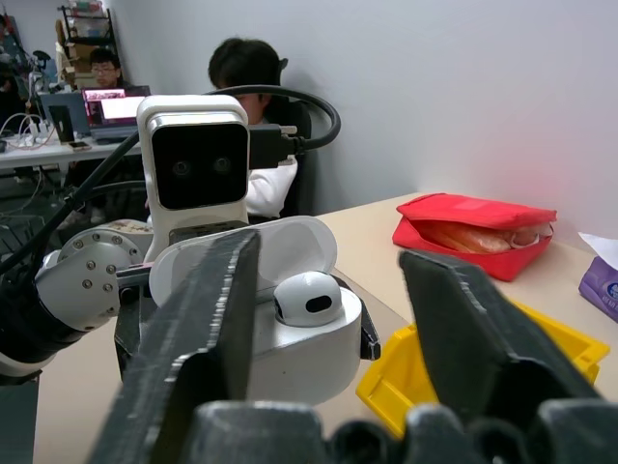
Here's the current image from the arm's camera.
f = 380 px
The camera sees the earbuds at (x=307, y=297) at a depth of 11 centimetres.
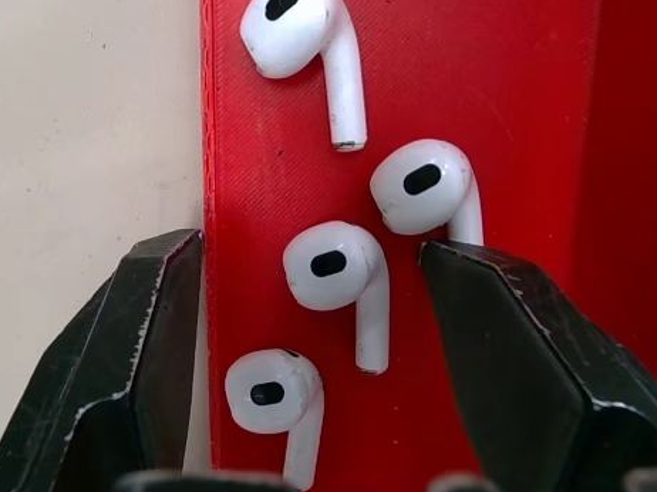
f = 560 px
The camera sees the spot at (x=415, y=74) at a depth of 10 centimetres.
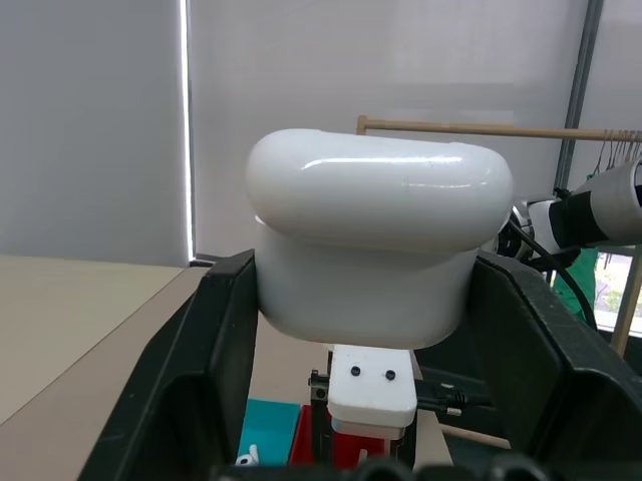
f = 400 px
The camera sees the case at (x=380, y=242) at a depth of 8 centimetres.
